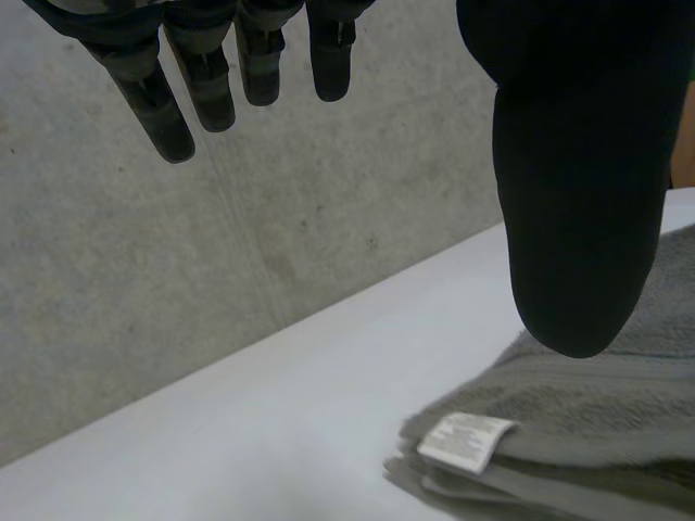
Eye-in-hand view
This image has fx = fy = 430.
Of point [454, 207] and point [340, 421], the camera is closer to point [340, 421].
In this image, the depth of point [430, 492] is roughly 325mm.
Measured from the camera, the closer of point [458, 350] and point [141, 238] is point [458, 350].
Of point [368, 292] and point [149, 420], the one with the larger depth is point [368, 292].
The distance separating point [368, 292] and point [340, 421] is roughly 341mm.
